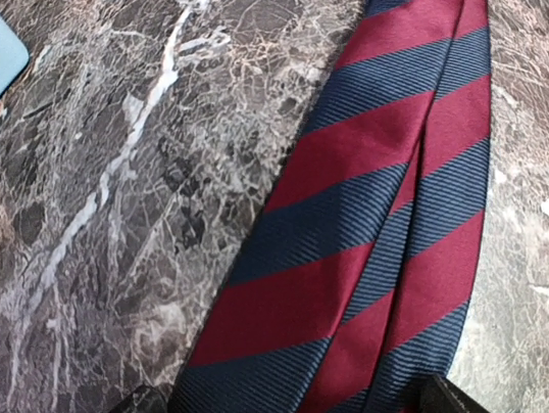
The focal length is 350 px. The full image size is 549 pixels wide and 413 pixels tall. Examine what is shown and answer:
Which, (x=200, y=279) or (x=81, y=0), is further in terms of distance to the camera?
(x=81, y=0)

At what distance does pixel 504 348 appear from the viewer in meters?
0.09

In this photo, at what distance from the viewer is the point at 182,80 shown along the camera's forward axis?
12.2cm

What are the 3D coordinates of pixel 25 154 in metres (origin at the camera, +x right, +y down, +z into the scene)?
(-0.103, -0.022, 0.119)

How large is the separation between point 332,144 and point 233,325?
0.06 meters

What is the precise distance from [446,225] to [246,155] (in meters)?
0.07

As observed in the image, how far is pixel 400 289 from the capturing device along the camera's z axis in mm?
97

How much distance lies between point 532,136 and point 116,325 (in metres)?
0.17

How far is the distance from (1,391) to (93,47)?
14.9 centimetres

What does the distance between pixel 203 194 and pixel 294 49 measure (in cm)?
6.4

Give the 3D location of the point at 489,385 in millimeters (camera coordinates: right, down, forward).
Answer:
(72, 60, 91)

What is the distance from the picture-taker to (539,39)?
125 mm

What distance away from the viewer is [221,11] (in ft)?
0.43

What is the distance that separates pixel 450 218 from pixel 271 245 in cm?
5.7

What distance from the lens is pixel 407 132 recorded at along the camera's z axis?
0.10 metres

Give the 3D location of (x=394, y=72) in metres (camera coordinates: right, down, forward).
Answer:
(0.041, -0.047, 0.111)

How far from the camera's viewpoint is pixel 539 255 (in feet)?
0.33

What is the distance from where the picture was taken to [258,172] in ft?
0.37

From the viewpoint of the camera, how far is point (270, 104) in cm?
11.8

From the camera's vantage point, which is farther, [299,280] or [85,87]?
[85,87]

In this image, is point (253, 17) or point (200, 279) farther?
point (253, 17)
